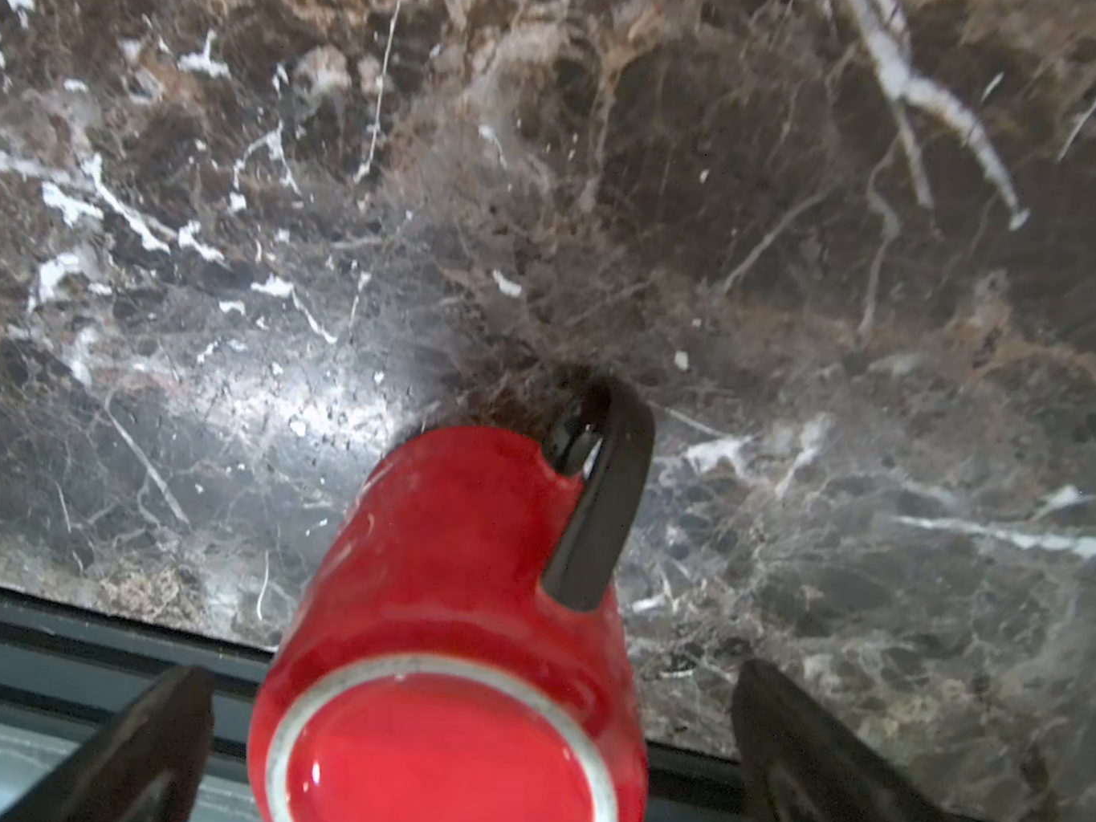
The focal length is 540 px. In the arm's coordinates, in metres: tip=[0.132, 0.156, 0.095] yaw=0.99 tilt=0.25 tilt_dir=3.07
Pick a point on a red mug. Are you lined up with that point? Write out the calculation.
Red mug: pixel (447, 745)
Where the gripper would land: (466, 685)
Gap right in the image ≈ -0.004 m
Gap up in the image ≈ -0.014 m
Image right, in the arm's axes = (cos(yaw), sin(yaw)) = (cos(0.99), sin(0.99)) = (0.549, 0.836)
Image up, in the arm's axes = (-sin(yaw), cos(yaw)) = (-0.836, 0.549)
Move = gap right × image right + gap up × image up = -0.004 × (0.549, 0.836) + (-0.014) × (-0.836, 0.549) = (0.010, -0.011) m
Goal = tip + move = (0.132, 0.156) + (0.010, -0.011) = (0.142, 0.145) m
Distance to move = √(0.010² + (-0.011)²) = 0.015 m
Lined up (within 0.02 m)? 0.015 < 0.02, so yes
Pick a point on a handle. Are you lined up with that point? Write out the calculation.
Handle: pixel (586, 567)
Where the gripper would land: (466, 685)
Gap right in the image ≈ 0.021 m
Gap up in the image ≈ 0.013 m
Image right, in the arm's axes = (cos(yaw), sin(yaw)) = (cos(0.99), sin(0.99)) = (0.549, 0.836)
Image up, in the arm's axes = (-sin(yaw), cos(yaw)) = (-0.836, 0.549)
Move = gap right × image right + gap up × image up = 0.021 × (0.549, 0.836) + 0.013 × (-0.836, 0.549) = (0.001, 0.025) m
Goal = tip + move = (0.132, 0.156) + (0.001, 0.025) = (0.133, 0.181) m
Distance to move = √(0.001² + 0.025²) = 0.025 m
Lined up (within 0.02 m)? 0.025 ≥ 0.02, so no
